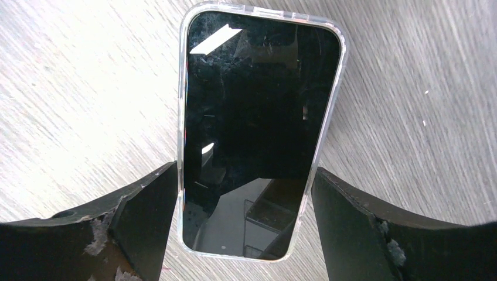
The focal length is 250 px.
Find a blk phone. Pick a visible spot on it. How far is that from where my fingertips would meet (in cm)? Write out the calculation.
Where the fingertips would meet: pixel (244, 170), depth ~ 14.9 cm
Blk phone: pixel (263, 55), depth ~ 11.3 cm
Ahead = object depth - fingertip depth = 11.3 - 14.9 = -3.6 cm
Right of the fingertips ~ 0.9 cm
Down from the fingertips ~ -5.5 cm
Total distance = sqrt(ahead**2 + right**2 + down**2) = sqrt((-3.6)**2 + 0.9**2 + (-5.5)**2) = 6.6 cm
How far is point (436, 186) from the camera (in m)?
0.192
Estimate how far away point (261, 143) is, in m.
0.131
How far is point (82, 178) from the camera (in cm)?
21.4
